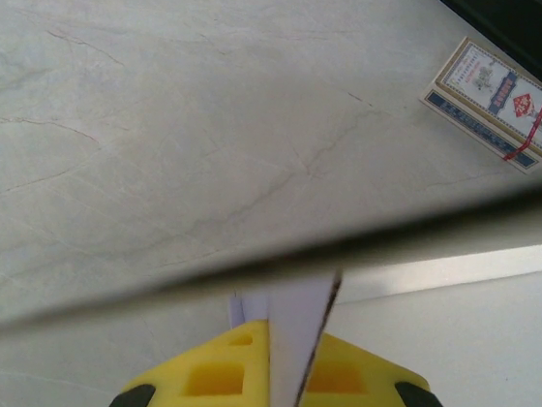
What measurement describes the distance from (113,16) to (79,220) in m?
0.140

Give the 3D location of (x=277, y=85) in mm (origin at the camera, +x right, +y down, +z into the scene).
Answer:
(4, -75, 242)

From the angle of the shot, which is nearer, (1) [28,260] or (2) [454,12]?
(1) [28,260]

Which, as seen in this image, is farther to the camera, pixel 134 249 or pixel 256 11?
pixel 256 11

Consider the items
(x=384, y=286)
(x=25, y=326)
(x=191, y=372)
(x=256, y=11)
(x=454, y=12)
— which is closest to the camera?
(x=191, y=372)

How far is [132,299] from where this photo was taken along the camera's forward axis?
0.581 feet

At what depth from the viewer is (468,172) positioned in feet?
0.793

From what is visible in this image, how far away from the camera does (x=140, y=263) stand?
7.25 inches

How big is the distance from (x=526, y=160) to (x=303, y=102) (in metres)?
0.147

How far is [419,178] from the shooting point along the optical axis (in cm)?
23.3

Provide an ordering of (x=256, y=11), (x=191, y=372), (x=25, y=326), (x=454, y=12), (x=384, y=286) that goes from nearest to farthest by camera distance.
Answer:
(x=191, y=372) < (x=25, y=326) < (x=384, y=286) < (x=256, y=11) < (x=454, y=12)

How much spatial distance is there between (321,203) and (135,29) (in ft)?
0.532

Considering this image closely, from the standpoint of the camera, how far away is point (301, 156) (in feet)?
0.736

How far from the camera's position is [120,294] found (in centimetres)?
17.7

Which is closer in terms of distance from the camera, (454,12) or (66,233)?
(66,233)

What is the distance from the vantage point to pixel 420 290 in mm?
204

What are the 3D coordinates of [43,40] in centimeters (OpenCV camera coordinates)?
(-13.7, -9.8, 22.5)

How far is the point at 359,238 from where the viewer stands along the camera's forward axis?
210mm

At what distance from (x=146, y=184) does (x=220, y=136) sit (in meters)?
0.050

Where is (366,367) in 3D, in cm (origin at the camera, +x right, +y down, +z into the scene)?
(1.7, 3.0, 6.9)

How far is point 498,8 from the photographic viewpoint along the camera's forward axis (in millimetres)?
281

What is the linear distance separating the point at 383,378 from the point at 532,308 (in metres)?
0.196

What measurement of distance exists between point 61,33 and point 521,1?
12.34 inches
